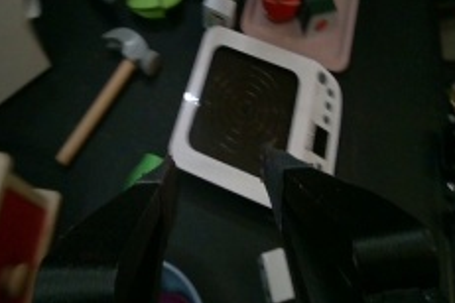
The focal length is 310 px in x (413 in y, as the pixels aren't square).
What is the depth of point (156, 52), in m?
0.42
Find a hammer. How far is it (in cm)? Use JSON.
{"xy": [113, 91], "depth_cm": 38.7}
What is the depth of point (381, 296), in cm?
7.1
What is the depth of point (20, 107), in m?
0.39
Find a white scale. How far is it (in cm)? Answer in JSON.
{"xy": [257, 109], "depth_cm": 35.7}
